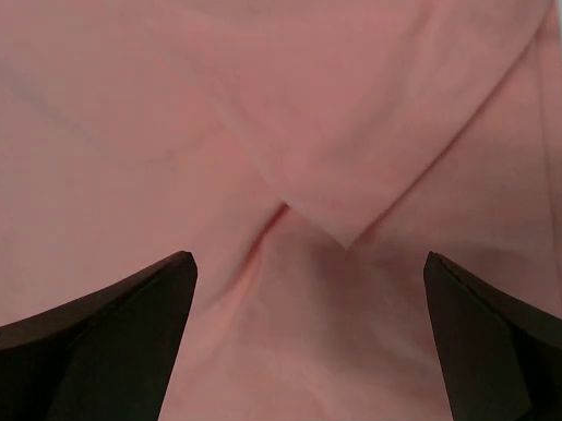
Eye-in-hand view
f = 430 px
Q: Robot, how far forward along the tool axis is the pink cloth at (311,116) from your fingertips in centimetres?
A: 9.6
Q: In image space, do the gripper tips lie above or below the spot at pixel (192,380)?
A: above
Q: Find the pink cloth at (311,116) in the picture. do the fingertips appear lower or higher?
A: lower
